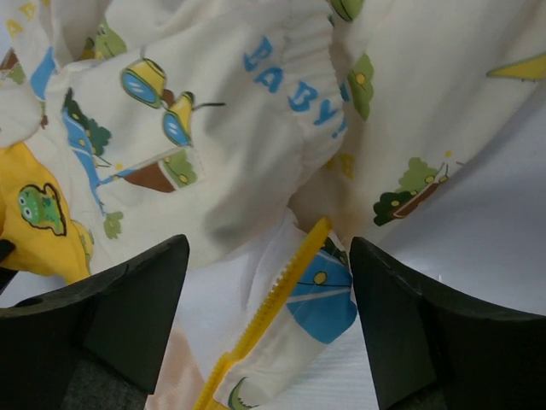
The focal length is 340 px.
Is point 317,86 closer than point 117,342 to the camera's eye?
No

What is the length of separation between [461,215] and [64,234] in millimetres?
286

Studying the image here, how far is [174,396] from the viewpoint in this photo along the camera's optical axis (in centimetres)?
25.7

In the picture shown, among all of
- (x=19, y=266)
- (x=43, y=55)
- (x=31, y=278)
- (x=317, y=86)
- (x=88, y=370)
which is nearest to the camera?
(x=88, y=370)

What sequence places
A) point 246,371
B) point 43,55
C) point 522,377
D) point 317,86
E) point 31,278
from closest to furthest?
point 522,377, point 317,86, point 246,371, point 43,55, point 31,278

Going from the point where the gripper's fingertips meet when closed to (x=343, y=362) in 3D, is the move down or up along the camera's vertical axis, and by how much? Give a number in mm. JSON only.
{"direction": "down", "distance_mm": 79}

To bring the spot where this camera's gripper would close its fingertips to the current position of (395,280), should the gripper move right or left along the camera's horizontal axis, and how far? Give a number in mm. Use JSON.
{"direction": "right", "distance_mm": 38}

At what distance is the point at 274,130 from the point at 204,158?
3.3 centimetres

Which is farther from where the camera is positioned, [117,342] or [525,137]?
[525,137]

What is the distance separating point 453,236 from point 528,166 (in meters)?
0.046

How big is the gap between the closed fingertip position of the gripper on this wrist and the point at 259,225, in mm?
20

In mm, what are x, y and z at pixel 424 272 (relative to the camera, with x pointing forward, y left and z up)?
(178, -77, -36)

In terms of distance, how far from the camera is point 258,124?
142 millimetres

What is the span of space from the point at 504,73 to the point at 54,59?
0.806 ft

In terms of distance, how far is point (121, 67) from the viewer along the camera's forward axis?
14.7 centimetres

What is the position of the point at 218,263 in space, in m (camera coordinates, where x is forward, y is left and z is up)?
(0.188, 0.034, -0.033)

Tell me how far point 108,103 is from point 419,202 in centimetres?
16.0

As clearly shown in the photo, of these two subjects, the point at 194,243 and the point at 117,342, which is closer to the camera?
the point at 117,342

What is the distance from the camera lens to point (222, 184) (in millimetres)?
148

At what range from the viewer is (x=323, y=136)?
154 mm

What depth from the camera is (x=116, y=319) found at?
0.086m

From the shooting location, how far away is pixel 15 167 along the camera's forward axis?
0.896 ft

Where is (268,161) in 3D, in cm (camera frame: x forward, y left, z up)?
(14.8, 0.5, 1.9)

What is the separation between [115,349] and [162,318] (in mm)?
33

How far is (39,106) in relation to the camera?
0.232 meters

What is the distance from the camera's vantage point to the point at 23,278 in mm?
397

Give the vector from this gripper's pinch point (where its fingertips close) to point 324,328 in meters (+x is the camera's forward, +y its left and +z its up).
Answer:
(0.001, -0.025, -0.037)
